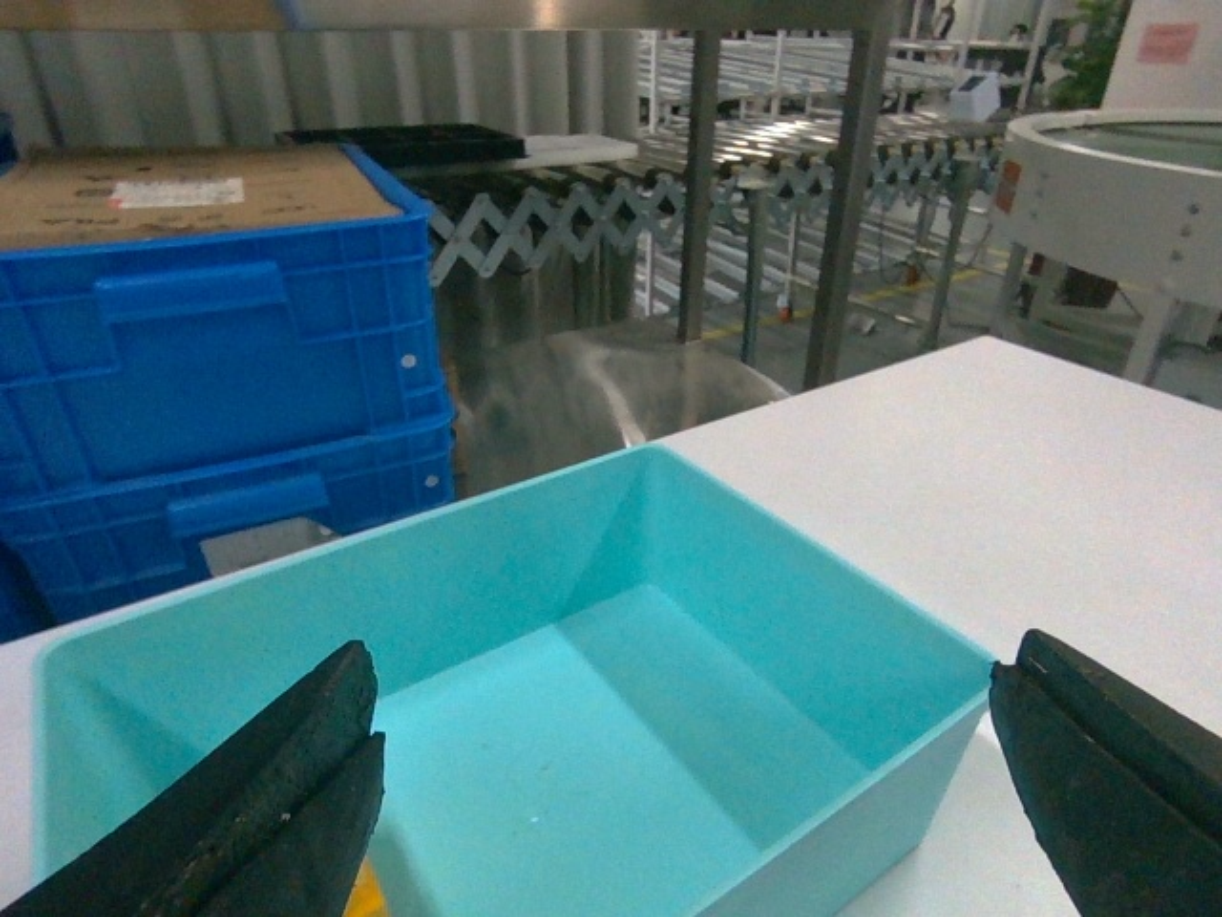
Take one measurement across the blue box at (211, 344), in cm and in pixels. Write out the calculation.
Physical span ≈ 15.8 cm
Opposite edges: (190, 236), (235, 459)
Span in the image = sqrt((235 - 190)^2 + (459 - 236)^2) = 227 px
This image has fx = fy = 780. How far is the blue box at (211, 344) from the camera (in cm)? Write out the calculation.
Depth = focal length * physical span / span in the image = 780 * 15.8 / 227 = 54.3 cm
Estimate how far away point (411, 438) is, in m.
0.605
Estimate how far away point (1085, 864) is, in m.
0.085
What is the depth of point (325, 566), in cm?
36.9
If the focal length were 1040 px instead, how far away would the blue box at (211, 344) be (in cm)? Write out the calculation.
Depth = focal length * physical span / span in the image = 1040 * 15.8 / 227 = 72.4 cm
